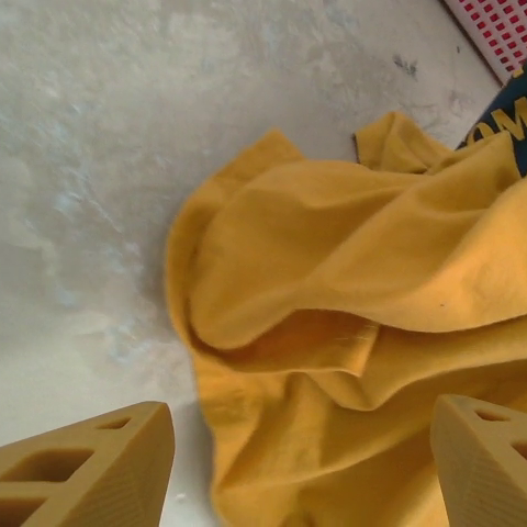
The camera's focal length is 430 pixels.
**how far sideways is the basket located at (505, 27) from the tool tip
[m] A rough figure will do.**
Right 0.19 m.

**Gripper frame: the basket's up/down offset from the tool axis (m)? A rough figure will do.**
Up 0.09 m.

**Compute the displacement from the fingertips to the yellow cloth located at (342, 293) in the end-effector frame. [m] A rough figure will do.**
Right 0.01 m; up 0.00 m; forward 0.05 m.

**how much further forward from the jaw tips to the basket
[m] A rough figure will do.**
0.37 m.

